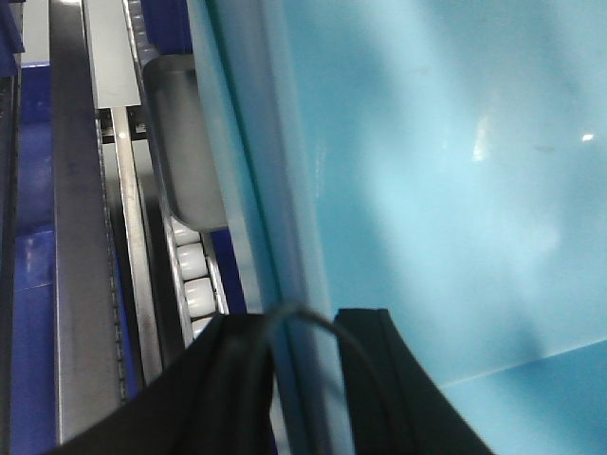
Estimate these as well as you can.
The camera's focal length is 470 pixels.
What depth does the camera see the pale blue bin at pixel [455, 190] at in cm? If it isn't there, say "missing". 20.8
